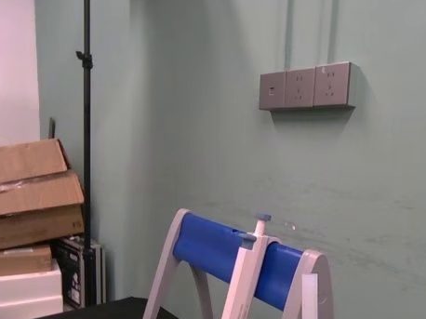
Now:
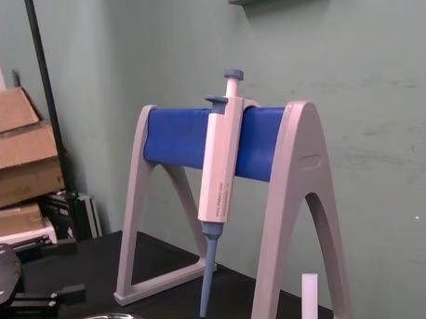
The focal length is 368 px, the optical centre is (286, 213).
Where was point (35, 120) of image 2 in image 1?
[64, 169]
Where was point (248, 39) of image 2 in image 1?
[272, 139]
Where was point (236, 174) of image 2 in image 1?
[255, 296]
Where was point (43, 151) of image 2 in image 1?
[66, 198]
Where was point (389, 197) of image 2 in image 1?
[383, 300]
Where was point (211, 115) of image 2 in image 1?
[241, 249]
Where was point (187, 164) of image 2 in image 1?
[212, 273]
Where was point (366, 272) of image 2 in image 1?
out of view
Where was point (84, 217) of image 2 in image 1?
[92, 267]
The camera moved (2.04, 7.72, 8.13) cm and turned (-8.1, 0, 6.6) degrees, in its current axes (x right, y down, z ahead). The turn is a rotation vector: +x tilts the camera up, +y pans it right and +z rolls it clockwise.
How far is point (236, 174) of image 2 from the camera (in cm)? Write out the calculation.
Match in image 1: (255, 296)
Lens distortion: small
With the camera's turn undone = (255, 296) rotated by (8.1, 0, -6.6) degrees = (262, 246)
Disparity in y = 246 - 174 = 72 px
Pixels from centre = 246 - 213 = 33 px
Depth = (focal length * move down - pixels from centre * move ahead) / disparity = (368 * 7.72 - 33 * 8.13) / 72 = (2840.96 - 268.29) / 72 = 2572.67 / 72 = 35.7 cm
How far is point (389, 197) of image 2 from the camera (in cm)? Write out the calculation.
Match in image 1: (383, 300)
Lens distortion: small
With the camera's turn undone = (383, 300) rotated by (8.1, 0, -6.6) degrees = (387, 235)
Disparity in y = 235 - 197 = 38 px
Pixels from centre = 235 - 213 = 22 px
Depth = (focal length * move down - pixels from centre * move ahead) / disparity = (368 * 7.72 - 22 * 8.13) / 38 = (2840.96 - 178.86) / 38 = 2662.1 / 38 = 70.1 cm
